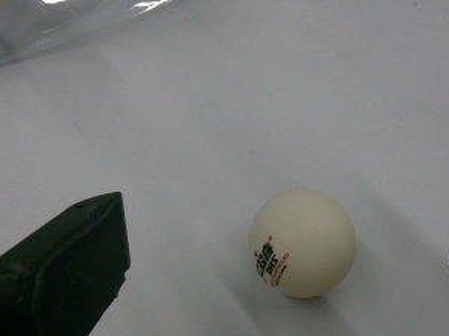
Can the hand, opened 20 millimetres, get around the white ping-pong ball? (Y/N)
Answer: N
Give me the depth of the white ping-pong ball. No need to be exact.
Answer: 108 millimetres
